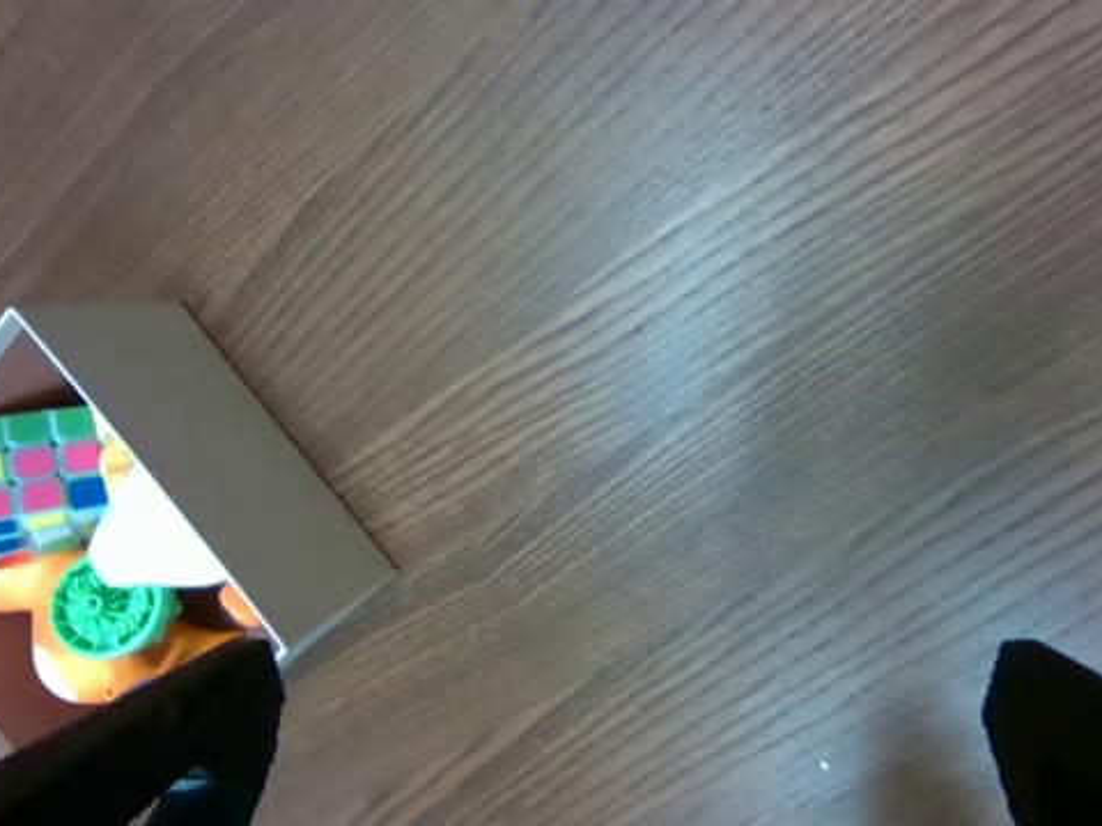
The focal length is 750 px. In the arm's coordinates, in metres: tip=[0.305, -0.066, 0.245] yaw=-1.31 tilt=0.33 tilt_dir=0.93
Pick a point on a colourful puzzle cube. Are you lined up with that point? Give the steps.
Colourful puzzle cube: at (35, 496)
Where the gripper would land: (743, 395)
Error right in the picture ~ -0.337 m
Error up in the picture ~ -0.053 m
Picture right, in the arm's axes = (cos(yaw), sin(yaw)) = (cos(-1.31), sin(-1.31)) = (0.258, -0.966)
Picture up, in the arm's axes = (-sin(yaw), cos(yaw)) = (0.966, 0.258)
Move = error right * picture right + error up * picture up = -0.337 * (0.258, -0.966) + (-0.053) * (0.966, 0.258) = (-0.138, 0.312) m
Target = tip + move = (0.305, -0.066) + (-0.138, 0.312) = (0.167, 0.246) m
Distance to move = sqrt((-0.138)**2 + 0.312**2) = 0.341 m
Lined up (within 0.02 m)? 0.341 >= 0.02, so no
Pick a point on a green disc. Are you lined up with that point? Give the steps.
Green disc: at (111, 620)
Where the gripper would land: (743, 395)
Error right in the picture ~ -0.302 m
Error up in the picture ~ -0.115 m
Picture right, in the arm's axes = (cos(yaw), sin(yaw)) = (cos(-1.31), sin(-1.31)) = (0.258, -0.966)
Picture up, in the arm's axes = (-sin(yaw), cos(yaw)) = (0.966, 0.258)
Move = error right * picture right + error up * picture up = -0.302 * (0.258, -0.966) + (-0.115) * (0.966, 0.258) = (-0.189, 0.262) m
Target = tip + move = (0.305, -0.066) + (-0.189, 0.262) = (0.116, 0.196) m
Distance to move = sqrt((-0.189)**2 + 0.262**2) = 0.323 m
Lined up (within 0.02 m)? 0.323 >= 0.02, so no
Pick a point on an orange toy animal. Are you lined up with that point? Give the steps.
Orange toy animal: at (86, 680)
Where the gripper would land: (743, 395)
Error right in the picture ~ -0.325 m
Error up in the picture ~ -0.151 m
Picture right, in the arm's axes = (cos(yaw), sin(yaw)) = (cos(-1.31), sin(-1.31)) = (0.258, -0.966)
Picture up, in the arm's axes = (-sin(yaw), cos(yaw)) = (0.966, 0.258)
Move = error right * picture right + error up * picture up = -0.325 * (0.258, -0.966) + (-0.151) * (0.966, 0.258) = (-0.230, 0.275) m
Target = tip + move = (0.305, -0.066) + (-0.230, 0.275) = (0.075, 0.209) m
Distance to move = sqrt((-0.230)**2 + 0.275**2) = 0.359 m
Lined up (within 0.02 m)? 0.359 >= 0.02, so no
